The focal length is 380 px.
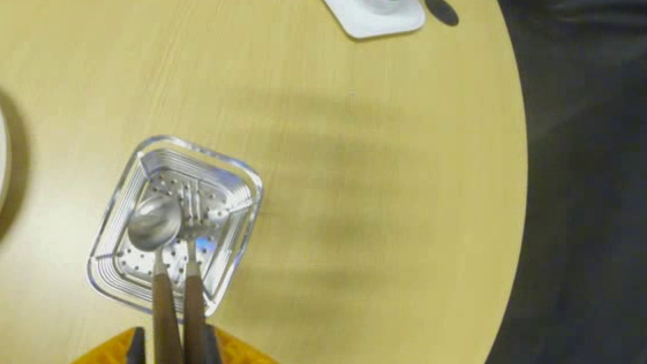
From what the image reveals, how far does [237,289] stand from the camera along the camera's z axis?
0.286m

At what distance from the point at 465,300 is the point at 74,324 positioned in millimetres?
372

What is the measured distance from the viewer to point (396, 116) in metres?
0.367

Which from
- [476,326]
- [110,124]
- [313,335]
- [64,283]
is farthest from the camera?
[476,326]

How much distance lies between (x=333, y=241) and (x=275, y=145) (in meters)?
0.105

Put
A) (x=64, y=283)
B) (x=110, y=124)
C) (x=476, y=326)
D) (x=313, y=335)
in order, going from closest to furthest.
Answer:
(x=64, y=283) < (x=110, y=124) < (x=313, y=335) < (x=476, y=326)

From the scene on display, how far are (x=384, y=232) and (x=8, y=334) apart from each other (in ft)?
1.154

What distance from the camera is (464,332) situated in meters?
0.358

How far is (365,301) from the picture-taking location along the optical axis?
0.323 meters

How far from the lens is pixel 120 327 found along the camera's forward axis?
248mm

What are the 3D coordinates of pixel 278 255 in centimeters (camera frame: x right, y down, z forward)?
(-3.5, 6.8, 30.3)

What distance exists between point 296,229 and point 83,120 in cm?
21.0

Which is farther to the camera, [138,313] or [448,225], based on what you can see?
[448,225]

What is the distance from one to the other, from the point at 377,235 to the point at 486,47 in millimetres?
332

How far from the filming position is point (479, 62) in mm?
433

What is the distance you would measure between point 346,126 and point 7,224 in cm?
31.6

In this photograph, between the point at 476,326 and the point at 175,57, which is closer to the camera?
the point at 175,57

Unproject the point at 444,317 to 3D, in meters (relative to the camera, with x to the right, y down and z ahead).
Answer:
(0.134, 0.149, 0.350)

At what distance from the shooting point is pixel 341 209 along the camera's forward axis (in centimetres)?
32.9

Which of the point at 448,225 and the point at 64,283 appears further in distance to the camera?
the point at 448,225

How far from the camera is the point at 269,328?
0.952ft

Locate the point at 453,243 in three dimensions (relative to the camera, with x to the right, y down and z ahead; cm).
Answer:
(13.7, 6.7, 36.5)

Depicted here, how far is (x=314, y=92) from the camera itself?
0.342m
